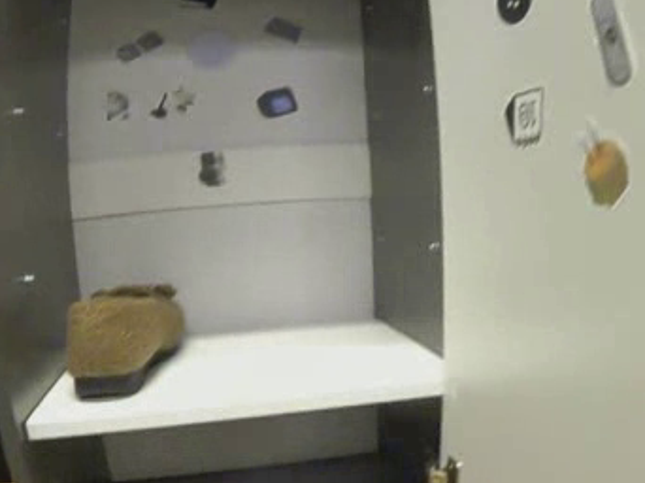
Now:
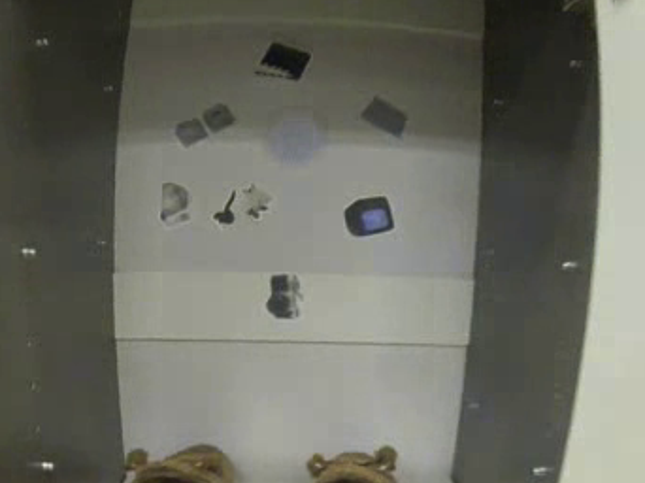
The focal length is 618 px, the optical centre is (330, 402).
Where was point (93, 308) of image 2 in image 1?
[56, 186]
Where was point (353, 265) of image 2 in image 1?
[268, 140]
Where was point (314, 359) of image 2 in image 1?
[242, 217]
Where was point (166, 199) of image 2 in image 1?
[110, 104]
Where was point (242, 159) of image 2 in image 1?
[170, 69]
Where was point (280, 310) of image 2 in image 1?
[210, 180]
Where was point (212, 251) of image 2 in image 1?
[150, 141]
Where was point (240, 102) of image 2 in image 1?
[167, 28]
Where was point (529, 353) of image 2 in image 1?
[416, 172]
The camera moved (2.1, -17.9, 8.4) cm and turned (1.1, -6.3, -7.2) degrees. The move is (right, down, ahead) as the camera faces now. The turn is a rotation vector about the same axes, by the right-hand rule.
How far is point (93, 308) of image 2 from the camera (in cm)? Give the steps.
Match in image 1: (56, 186)
Lens distortion: too large to triangulate
Depth by eye: about 50.1 cm
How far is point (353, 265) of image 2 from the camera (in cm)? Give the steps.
Match in image 1: (268, 140)
Lens distortion: too large to triangulate
Depth by eye: about 57.8 cm
